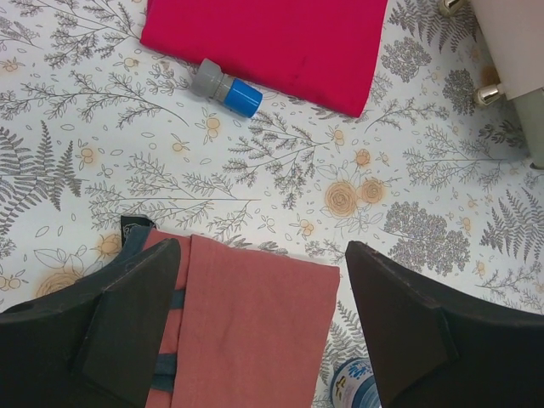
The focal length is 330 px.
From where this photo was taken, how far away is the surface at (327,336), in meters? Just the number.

0.347

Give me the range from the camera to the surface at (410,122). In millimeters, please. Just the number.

400

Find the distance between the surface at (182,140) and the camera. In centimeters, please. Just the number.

31.8

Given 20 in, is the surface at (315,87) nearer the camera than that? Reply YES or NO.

YES

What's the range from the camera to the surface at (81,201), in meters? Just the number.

0.288

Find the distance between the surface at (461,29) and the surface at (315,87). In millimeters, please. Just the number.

251

